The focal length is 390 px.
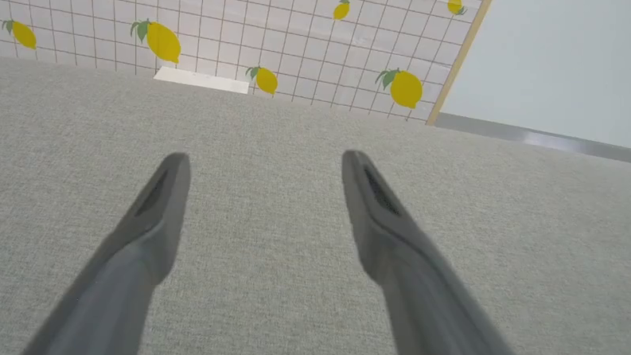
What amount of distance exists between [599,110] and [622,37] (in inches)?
8.92

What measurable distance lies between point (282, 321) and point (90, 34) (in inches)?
35.71

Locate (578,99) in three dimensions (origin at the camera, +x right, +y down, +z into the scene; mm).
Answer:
(755, -232, 1220)

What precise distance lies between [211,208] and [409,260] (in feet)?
0.644

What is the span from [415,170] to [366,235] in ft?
0.918

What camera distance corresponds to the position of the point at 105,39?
0.838 meters

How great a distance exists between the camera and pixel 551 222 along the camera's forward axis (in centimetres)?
35.4

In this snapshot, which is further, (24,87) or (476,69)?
(476,69)

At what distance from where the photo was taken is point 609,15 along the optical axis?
106.4 centimetres

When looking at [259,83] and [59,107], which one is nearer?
[59,107]

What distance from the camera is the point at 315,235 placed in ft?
0.877

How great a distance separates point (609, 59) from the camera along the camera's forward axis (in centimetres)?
114.3

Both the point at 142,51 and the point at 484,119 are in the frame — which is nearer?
the point at 142,51

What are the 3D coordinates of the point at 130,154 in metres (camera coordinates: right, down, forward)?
(-0.143, -0.017, 0.282)

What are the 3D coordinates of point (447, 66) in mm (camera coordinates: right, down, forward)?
(307, -265, 947)

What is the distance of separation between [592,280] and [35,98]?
475mm

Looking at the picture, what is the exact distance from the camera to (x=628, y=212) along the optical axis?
0.407 meters

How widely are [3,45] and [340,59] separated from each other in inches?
33.31

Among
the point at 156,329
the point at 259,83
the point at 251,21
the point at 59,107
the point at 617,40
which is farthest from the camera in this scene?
the point at 617,40

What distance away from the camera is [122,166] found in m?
0.269

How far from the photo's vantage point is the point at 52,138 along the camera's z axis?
27.5 centimetres

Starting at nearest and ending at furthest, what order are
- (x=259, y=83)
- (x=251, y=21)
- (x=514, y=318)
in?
(x=514, y=318)
(x=251, y=21)
(x=259, y=83)

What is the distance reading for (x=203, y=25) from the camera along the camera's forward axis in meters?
0.835
